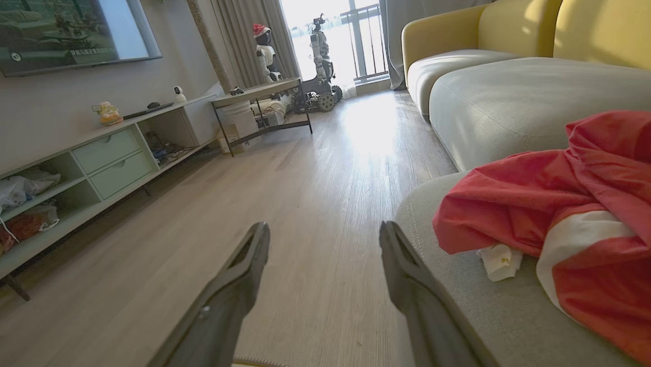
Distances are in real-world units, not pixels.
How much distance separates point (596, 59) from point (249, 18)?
11.163ft

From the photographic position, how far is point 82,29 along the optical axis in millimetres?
1730

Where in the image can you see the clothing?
[569, 218]

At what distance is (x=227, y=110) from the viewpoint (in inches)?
89.82

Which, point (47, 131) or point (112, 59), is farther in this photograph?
point (112, 59)

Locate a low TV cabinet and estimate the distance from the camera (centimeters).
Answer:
(64, 175), 140.7 centimeters

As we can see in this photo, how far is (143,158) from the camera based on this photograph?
5.697 ft

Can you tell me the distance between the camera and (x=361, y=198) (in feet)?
3.932

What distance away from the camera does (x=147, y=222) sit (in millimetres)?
1519

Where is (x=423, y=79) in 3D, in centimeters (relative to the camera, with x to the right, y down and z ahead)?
(60.3, -63.9, 172.2)

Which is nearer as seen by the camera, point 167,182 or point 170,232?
point 170,232

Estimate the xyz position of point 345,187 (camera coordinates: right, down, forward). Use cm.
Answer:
(9.5, 2.0, 132.8)

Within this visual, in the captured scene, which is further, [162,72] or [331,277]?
[162,72]

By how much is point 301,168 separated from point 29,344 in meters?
1.328

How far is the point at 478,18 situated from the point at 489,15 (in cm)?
25.7

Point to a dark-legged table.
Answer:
[263, 93]

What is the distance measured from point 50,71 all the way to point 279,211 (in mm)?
1610

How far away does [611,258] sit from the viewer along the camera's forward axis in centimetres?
18.1

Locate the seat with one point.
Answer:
(502,315)

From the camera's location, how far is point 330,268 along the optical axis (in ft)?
2.786

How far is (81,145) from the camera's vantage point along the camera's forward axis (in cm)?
138.5
